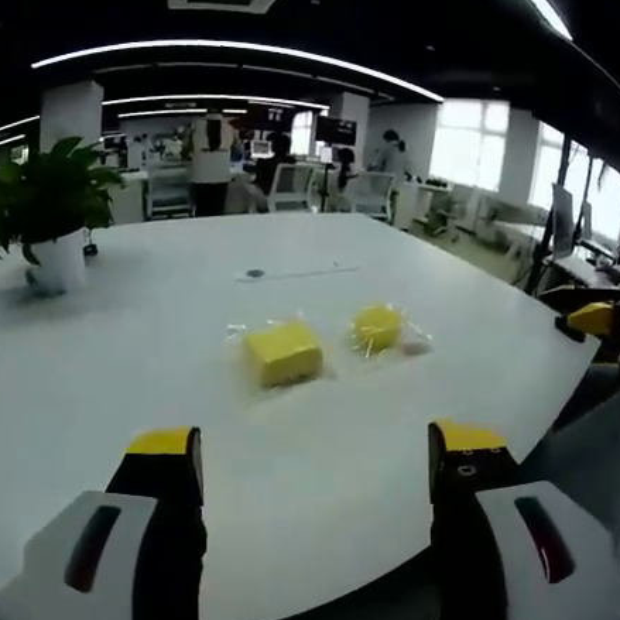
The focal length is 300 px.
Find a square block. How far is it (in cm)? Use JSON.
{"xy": [281, 352], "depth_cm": 36.9}
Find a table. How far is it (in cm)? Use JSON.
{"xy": [71, 360], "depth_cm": 33.0}
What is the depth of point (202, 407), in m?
0.318
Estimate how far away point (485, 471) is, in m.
0.063
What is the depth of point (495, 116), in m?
3.960
